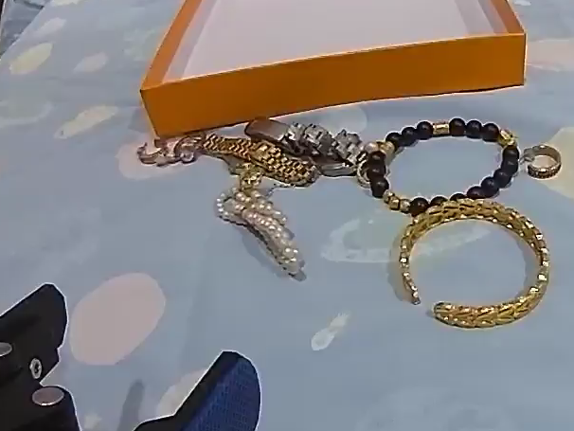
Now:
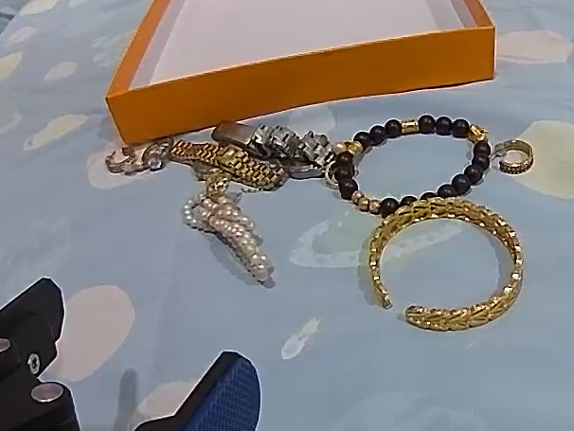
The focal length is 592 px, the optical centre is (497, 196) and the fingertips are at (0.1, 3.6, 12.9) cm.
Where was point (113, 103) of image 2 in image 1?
[146, 96]
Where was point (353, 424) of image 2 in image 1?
[381, 416]
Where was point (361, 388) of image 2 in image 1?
[388, 382]
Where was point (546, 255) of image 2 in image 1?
[571, 257]
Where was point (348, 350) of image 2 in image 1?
[376, 344]
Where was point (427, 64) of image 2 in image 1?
[458, 68]
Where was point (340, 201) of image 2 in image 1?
[371, 199]
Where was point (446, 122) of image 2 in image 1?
[476, 126]
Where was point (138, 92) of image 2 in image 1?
[171, 85]
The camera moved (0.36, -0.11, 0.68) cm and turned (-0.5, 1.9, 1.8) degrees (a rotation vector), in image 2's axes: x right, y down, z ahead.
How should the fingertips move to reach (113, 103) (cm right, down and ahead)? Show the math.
Same point in image 1: (146, 96)
Lens distortion: too large to triangulate
Depth: about 25.5 cm
Right of the camera: about -19.8 cm
Down from the camera: about -4.8 cm
From the fingertips = (right, down, depth) - fingertips = (-19.8, -4.8, 25.5) - (0.1, 3.6, 12.9) = (-19.9, -8.4, 12.6) cm
Is that point where the fingertips would close? no
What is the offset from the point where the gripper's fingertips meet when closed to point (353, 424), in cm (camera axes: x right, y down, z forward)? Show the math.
Same point in image 1: (381, 416)
Lens distortion: too large to triangulate
Depth: about 17.3 cm
Right of the camera: about -4.5 cm
Down from the camera: about 7.2 cm
From the fingertips = (right, down, depth) - fingertips = (-4.5, 7.2, 17.3) - (0.1, 3.6, 12.9) = (-4.6, 3.6, 4.4) cm
Is that point where the fingertips would close? no
